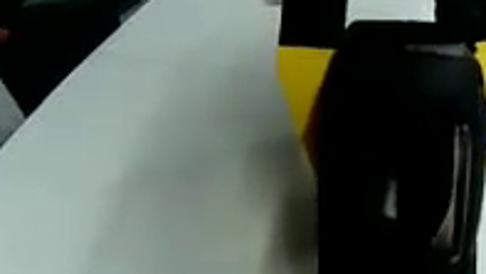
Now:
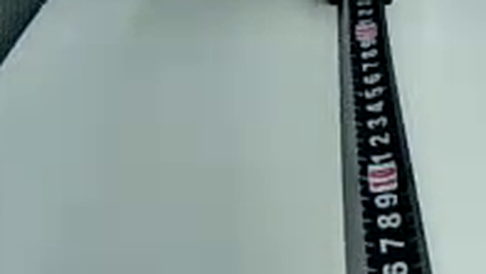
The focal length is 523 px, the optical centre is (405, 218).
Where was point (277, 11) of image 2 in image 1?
out of view
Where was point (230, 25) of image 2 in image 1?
out of view
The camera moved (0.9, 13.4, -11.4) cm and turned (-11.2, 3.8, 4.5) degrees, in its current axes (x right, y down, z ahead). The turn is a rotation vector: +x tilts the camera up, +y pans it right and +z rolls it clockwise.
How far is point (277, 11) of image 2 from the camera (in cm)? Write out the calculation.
In image 1: out of view, so can't triangulate
Depth: about 27.6 cm
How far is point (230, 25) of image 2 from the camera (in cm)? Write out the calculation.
In image 1: out of view, so can't triangulate
Depth: about 26.5 cm
